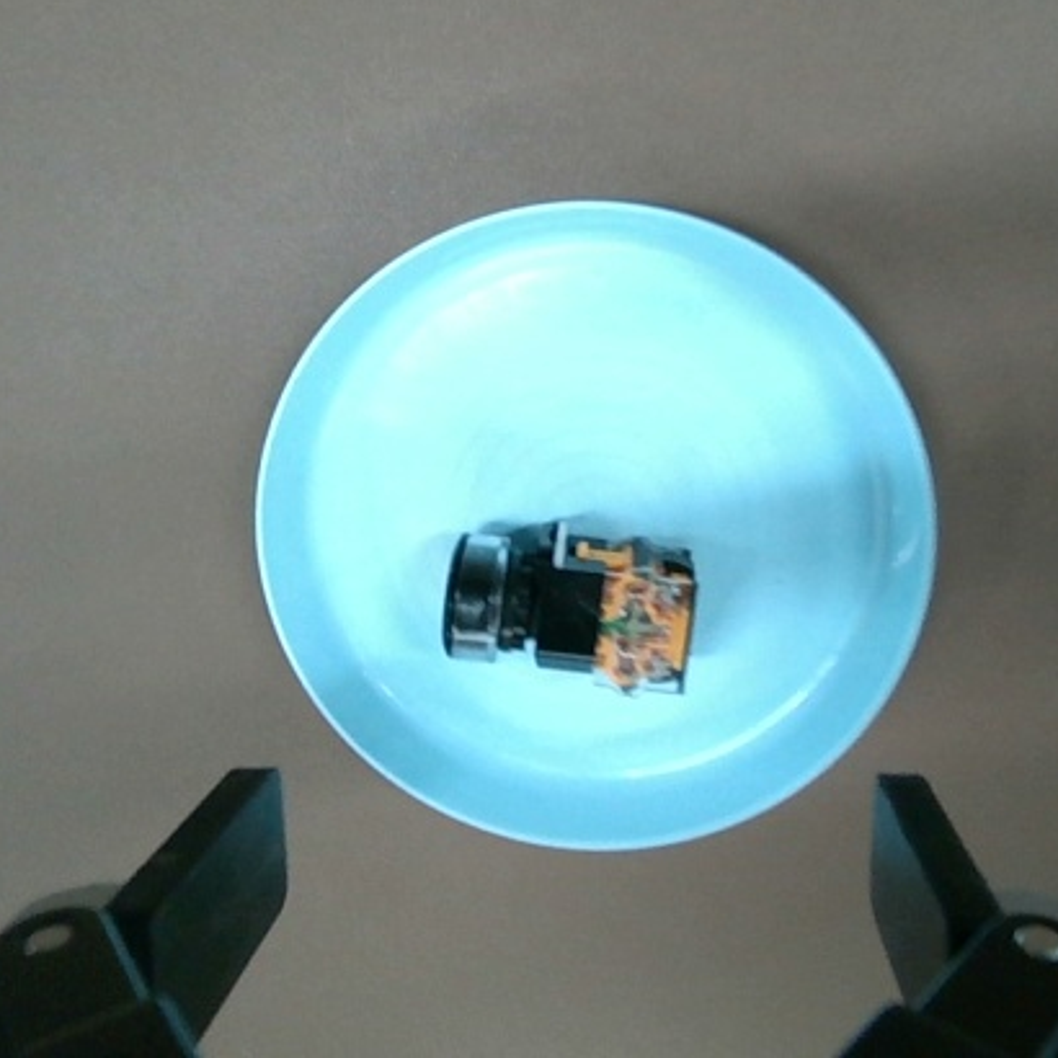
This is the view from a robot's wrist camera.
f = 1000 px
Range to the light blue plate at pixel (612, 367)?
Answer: 279 millimetres
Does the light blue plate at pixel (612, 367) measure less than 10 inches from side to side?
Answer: yes
